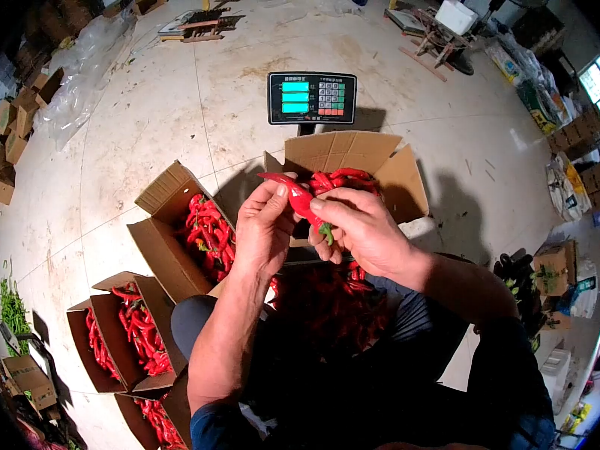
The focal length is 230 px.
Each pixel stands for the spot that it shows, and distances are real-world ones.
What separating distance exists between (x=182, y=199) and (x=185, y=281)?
0.295 meters

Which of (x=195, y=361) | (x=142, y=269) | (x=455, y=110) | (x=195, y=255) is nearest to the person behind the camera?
(x=195, y=361)

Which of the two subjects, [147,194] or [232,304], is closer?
[232,304]

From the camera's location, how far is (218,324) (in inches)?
10.98

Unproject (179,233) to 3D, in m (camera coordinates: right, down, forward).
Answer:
(-0.379, 0.025, 0.656)

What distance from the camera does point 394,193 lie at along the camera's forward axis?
57.5 cm

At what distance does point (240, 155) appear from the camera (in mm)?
836

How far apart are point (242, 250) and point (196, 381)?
0.695 ft

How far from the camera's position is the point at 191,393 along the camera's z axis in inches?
9.65

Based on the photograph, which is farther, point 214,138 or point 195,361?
point 214,138

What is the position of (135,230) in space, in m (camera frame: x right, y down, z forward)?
(-0.446, 0.013, 0.505)

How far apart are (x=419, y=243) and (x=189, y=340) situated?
0.859 metres

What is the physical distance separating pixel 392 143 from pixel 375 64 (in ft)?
2.755

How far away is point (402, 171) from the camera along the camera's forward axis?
519 millimetres

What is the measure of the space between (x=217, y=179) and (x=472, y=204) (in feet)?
3.626

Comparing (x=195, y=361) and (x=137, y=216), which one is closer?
(x=195, y=361)

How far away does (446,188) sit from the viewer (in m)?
0.858

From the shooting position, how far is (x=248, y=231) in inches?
10.90

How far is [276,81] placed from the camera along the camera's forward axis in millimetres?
501

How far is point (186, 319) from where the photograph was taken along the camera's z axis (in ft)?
1.107

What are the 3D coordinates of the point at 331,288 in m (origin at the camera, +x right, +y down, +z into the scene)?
(0.096, 0.193, 0.680)

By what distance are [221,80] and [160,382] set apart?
1.220 metres

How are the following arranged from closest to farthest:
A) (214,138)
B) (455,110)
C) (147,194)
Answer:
(147,194), (214,138), (455,110)
